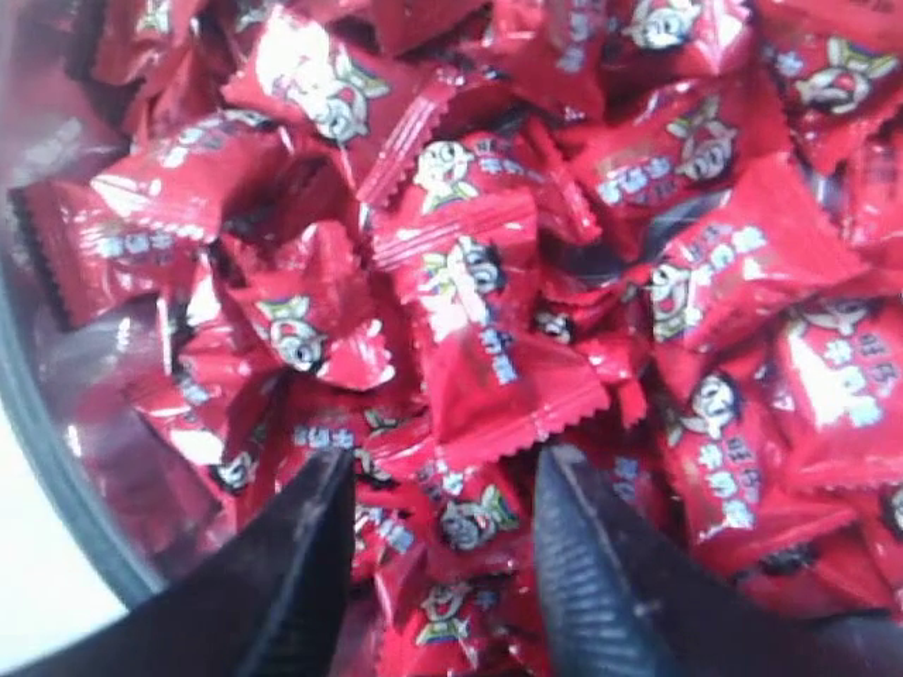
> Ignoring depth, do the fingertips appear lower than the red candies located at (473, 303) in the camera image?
yes
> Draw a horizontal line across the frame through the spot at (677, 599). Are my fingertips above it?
yes
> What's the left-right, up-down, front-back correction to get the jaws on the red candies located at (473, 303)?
5 millimeters right, 32 millimeters up and 8 millimeters forward
